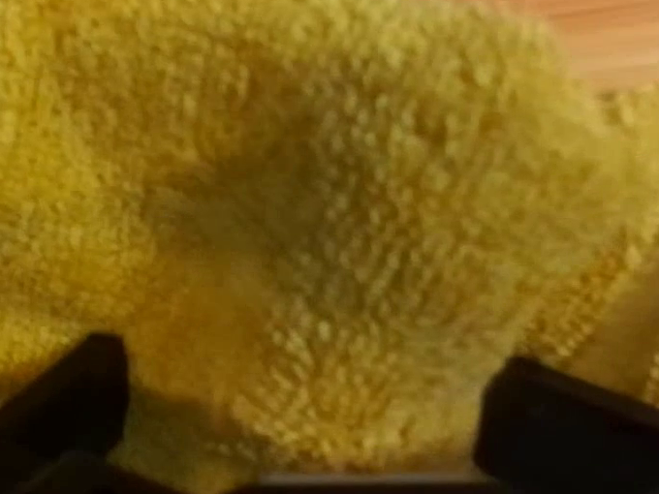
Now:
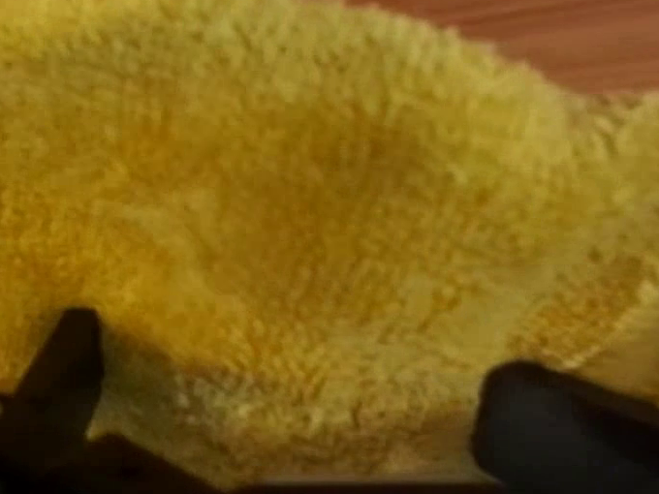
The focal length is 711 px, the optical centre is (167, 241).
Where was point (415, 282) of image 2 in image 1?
out of view
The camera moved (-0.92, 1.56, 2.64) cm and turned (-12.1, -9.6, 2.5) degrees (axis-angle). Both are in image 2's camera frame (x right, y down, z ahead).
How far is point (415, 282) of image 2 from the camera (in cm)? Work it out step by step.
In image 1: out of view, so can't triangulate
Depth by eye ≈ 12.3 cm
